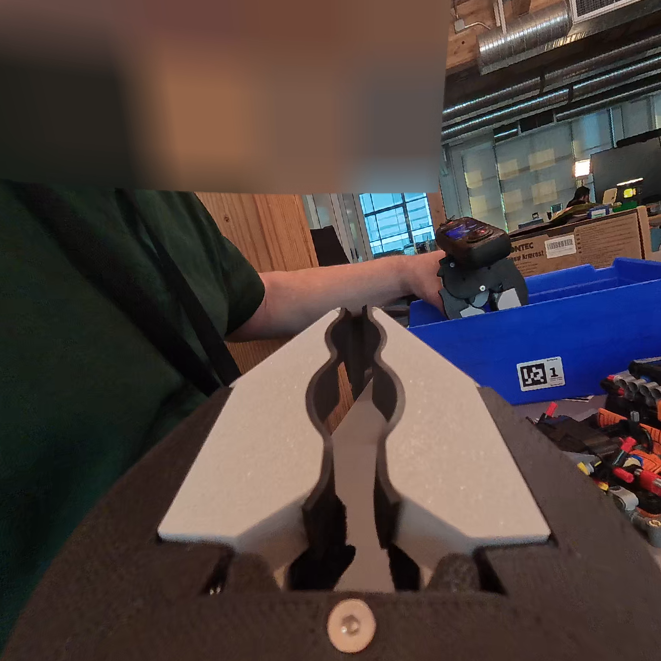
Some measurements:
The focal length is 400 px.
Q1. Find the depth of point (203, 432).
A1. 8.2 centimeters

Q2. What is the depth value of point (614, 326)?
A2. 34.2 centimeters

Q3. What is the distance between the camera and point (177, 233)?
A3. 35.6 centimeters

Q4. Length of the straight line joining point (614, 326) and point (543, 337)?
A4. 5.9 centimeters

Q5. How far is point (543, 337) from me, looking through this camera?
A5. 36.3 centimeters

